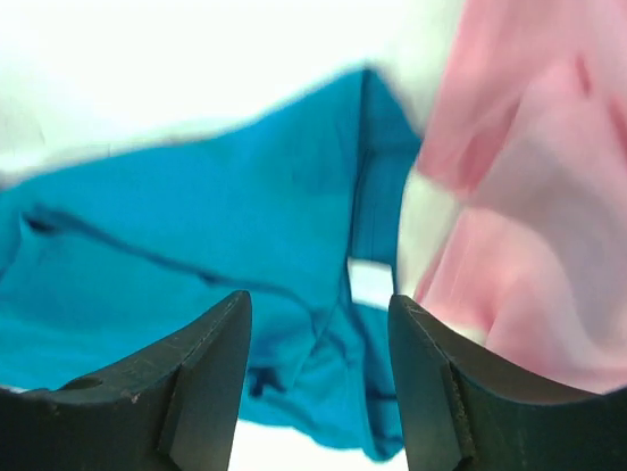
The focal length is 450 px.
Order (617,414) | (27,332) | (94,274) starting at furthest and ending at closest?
(27,332) > (94,274) > (617,414)

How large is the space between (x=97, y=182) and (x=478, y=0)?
0.192 meters

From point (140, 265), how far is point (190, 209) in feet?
0.163

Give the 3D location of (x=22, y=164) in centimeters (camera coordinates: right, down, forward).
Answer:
(-15.4, -3.7, 23.9)

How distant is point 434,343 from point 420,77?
0.124 meters

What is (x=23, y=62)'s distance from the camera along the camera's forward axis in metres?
0.211

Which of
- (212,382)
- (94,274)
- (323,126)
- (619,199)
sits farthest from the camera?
(94,274)

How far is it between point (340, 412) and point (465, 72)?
19.5 cm

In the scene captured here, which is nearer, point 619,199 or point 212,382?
point 212,382

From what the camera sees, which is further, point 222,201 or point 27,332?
point 27,332

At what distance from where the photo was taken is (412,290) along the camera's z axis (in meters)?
0.232

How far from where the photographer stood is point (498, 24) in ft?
0.537

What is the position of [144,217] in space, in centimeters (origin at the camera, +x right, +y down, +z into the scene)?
(-8.7, -0.9, 23.4)

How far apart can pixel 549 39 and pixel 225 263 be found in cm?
17.4

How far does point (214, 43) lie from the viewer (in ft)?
0.626

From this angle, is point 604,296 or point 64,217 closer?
point 604,296

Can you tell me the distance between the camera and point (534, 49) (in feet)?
0.519

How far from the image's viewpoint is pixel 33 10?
0.198 metres

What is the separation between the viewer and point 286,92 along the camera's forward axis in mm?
195

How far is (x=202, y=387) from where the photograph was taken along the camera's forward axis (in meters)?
0.090

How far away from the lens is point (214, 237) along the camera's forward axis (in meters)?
0.232

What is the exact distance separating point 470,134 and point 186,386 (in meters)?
0.149

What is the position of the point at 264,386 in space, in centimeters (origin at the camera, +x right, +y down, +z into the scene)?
(-2.9, 8.9, 26.4)
